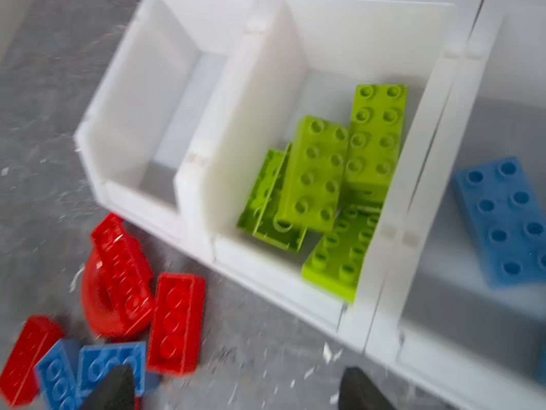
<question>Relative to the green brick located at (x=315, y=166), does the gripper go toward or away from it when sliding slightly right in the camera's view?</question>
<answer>Toward</answer>
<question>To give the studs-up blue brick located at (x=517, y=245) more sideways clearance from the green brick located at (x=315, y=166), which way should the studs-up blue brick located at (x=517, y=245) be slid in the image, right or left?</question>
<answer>Right</answer>
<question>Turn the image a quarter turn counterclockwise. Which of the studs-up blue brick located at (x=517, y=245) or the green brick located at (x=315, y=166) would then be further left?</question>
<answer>The green brick</answer>
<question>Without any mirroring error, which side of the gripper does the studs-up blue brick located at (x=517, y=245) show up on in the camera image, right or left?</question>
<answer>Right</answer>
